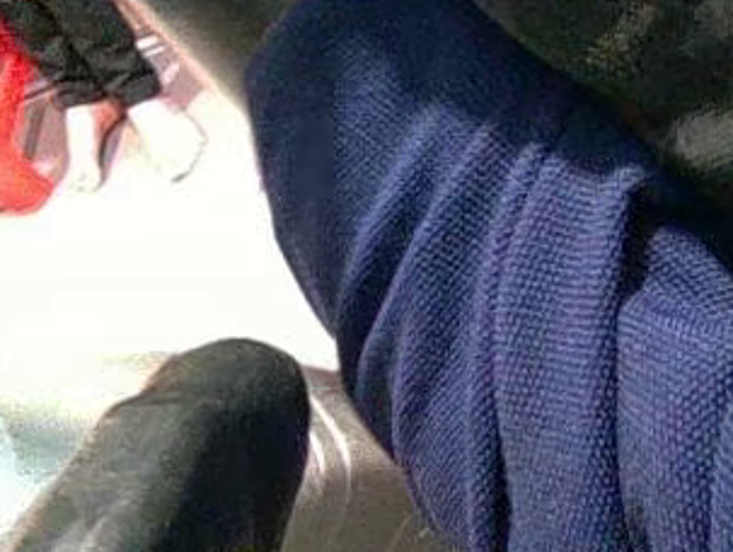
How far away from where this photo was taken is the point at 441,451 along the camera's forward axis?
0.112 m

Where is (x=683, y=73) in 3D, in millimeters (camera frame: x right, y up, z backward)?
(25, 16, -75)

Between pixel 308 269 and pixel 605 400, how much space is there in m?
0.055

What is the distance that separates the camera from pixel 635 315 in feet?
0.280

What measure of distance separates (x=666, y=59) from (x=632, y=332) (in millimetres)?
24

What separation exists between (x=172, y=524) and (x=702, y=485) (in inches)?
1.54

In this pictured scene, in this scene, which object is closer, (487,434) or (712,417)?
(712,417)

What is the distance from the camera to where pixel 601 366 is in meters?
0.086

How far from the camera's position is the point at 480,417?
0.339 feet

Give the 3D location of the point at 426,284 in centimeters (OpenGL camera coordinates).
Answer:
(0.7, -0.1, -10.8)

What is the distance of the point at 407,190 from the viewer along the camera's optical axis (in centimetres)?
11.1

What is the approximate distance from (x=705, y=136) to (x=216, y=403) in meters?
0.046

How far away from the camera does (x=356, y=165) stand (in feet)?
0.388

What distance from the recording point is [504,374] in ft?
0.315

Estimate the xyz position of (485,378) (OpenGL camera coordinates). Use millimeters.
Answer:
(13, -11, -102)

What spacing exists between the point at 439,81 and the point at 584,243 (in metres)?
0.029

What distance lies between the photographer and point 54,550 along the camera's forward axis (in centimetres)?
6.6

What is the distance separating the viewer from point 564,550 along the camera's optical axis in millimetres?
88
